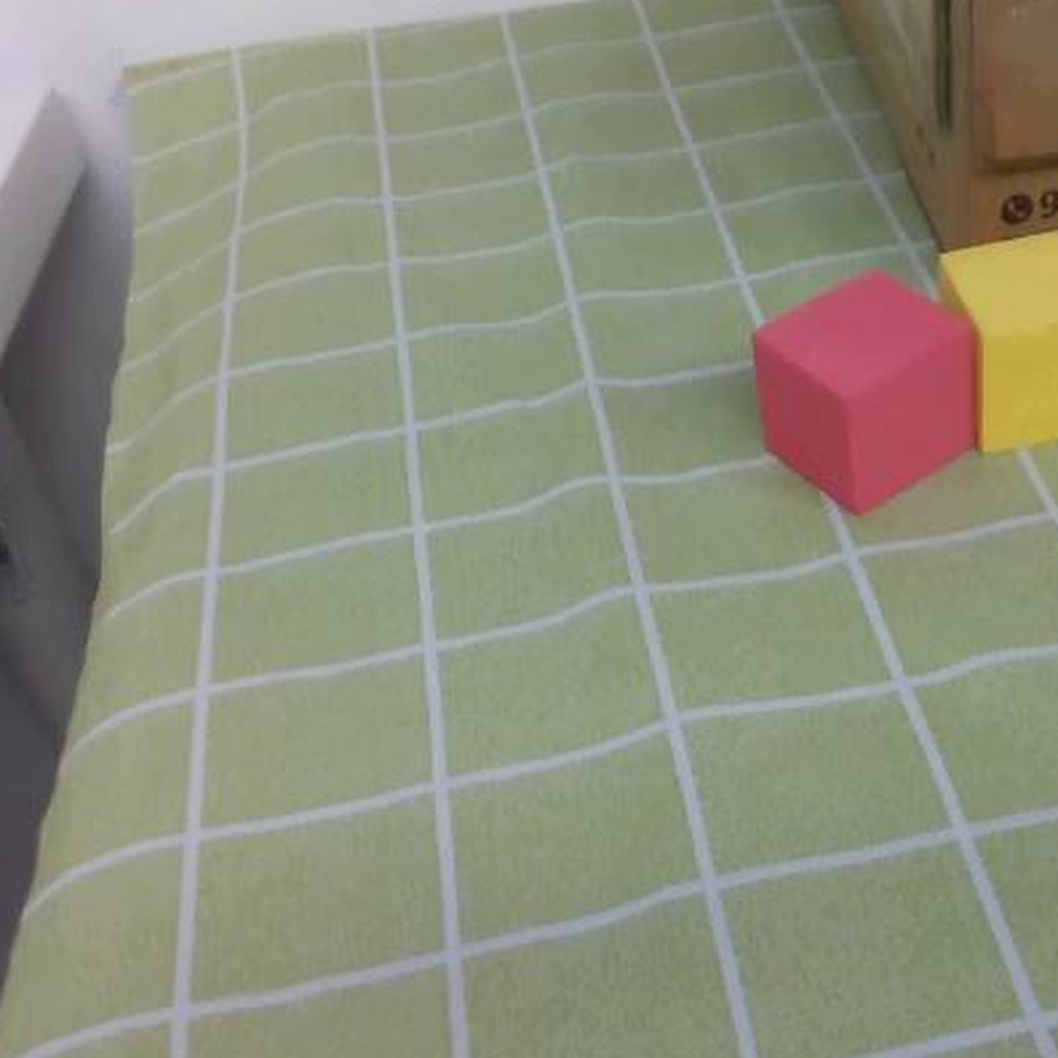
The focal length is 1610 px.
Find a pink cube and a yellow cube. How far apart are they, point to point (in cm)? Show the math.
Pink cube: at (866, 370), depth ≈ 36.5 cm
Yellow cube: at (1037, 295), depth ≈ 38.0 cm
Offset in the image plane ≈ 4.5 cm
Depth offset = 38.0 − 36.5 = 1.5 cm
Total distance = √(offset in the image plane² + depth offset²) = √(4.5² + 1.5²) = 4.7 cm
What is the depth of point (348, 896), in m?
0.313
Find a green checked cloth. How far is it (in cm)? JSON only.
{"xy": [551, 789], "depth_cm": 32.8}
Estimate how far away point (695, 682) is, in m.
0.347
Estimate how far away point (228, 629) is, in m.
0.373
